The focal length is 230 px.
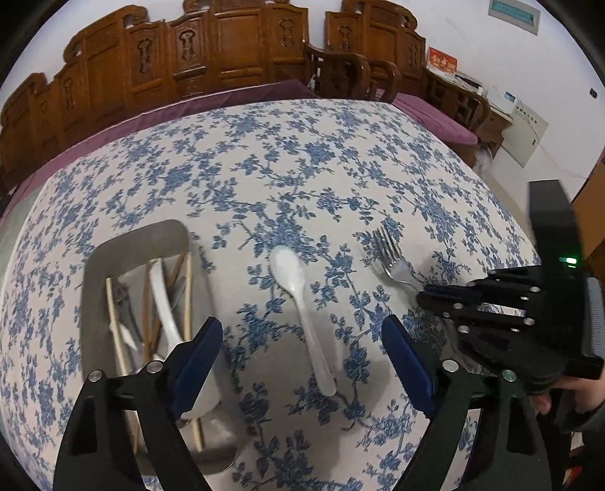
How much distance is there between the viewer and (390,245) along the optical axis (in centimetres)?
25.8

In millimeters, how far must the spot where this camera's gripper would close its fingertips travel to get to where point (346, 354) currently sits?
86

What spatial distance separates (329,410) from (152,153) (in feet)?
1.580

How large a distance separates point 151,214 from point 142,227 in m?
0.099

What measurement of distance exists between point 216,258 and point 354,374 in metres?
0.175

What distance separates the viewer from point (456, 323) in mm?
142

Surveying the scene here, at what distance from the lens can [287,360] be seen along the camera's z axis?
182 millimetres

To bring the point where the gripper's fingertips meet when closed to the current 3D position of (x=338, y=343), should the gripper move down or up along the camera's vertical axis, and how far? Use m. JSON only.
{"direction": "down", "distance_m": 0.041}

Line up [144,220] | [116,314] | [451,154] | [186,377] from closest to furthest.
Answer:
[186,377], [116,314], [144,220], [451,154]

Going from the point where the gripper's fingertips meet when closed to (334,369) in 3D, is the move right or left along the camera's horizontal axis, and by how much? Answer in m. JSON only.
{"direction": "right", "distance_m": 0.027}

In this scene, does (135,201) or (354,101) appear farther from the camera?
(354,101)

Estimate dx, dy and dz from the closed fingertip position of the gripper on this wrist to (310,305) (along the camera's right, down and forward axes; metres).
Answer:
(0.008, 0.010, 0.081)

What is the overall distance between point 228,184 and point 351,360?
0.263 m

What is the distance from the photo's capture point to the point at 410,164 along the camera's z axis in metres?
0.366

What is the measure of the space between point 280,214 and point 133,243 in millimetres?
169

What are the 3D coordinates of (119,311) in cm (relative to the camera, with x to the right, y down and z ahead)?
(-19.1, 5.7, 18.3)

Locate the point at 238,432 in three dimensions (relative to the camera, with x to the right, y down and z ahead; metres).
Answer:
(-0.052, 0.141, 0.143)

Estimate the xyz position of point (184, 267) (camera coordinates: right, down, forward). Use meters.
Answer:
(-0.121, 0.011, 0.219)

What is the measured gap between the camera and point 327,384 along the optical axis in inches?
6.68

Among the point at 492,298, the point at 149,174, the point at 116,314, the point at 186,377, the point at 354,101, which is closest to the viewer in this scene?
the point at 186,377

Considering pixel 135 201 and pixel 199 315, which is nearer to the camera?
pixel 199 315

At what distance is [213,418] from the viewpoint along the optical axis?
0.146m

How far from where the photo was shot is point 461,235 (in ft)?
0.921

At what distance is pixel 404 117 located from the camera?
0.523 m

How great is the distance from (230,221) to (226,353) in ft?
0.486

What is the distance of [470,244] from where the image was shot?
0.274 meters

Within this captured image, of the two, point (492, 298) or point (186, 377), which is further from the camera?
point (492, 298)
